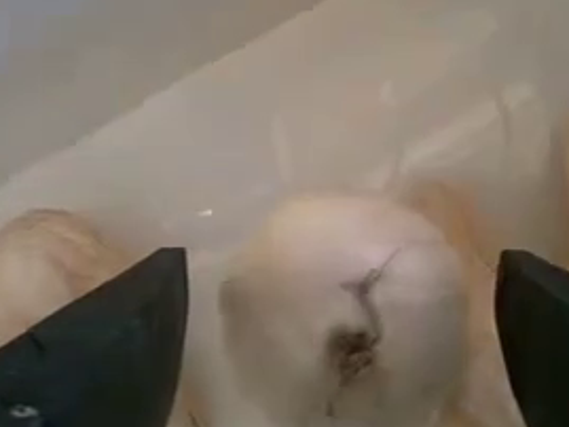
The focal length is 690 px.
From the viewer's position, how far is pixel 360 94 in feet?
0.532

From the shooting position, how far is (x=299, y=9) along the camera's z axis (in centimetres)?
16.2

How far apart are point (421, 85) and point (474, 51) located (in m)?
0.014

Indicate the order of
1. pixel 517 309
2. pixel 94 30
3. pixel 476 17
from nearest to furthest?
pixel 517 309 → pixel 94 30 → pixel 476 17

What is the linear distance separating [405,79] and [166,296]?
0.092 metres

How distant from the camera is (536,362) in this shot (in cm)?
9.2

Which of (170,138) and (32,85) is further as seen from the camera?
(170,138)

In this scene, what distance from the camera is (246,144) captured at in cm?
17.0

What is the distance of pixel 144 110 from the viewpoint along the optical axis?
17.0cm

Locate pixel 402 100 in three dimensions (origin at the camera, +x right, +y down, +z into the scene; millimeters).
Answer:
(28, -27, 160)

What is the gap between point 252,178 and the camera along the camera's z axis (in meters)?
0.170

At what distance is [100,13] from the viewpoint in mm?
126

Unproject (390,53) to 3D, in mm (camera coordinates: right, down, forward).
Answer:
(25, -38, 160)

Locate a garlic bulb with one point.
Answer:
(341, 318)

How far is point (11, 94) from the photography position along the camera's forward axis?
0.139 metres

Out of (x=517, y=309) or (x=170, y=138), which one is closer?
(x=517, y=309)

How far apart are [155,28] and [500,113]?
0.256 feet

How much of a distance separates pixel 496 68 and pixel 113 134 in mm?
94
